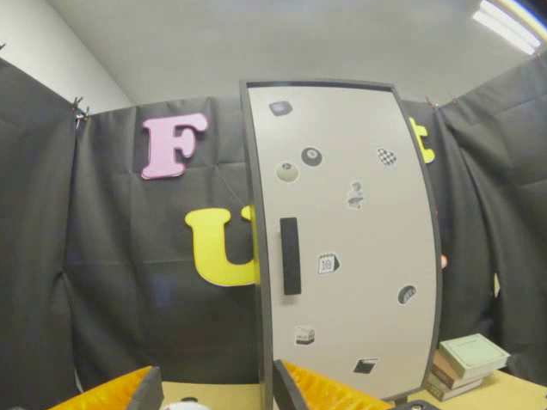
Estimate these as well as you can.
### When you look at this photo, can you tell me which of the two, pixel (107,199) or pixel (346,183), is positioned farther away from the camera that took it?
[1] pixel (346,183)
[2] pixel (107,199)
[2]

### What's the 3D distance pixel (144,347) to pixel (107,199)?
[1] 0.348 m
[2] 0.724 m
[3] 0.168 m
[2]

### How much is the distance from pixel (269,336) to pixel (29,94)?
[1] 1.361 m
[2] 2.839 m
[1]

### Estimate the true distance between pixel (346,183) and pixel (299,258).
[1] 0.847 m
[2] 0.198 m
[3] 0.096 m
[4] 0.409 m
[2]

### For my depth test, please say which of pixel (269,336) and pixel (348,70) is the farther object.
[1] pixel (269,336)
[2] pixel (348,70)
[2]

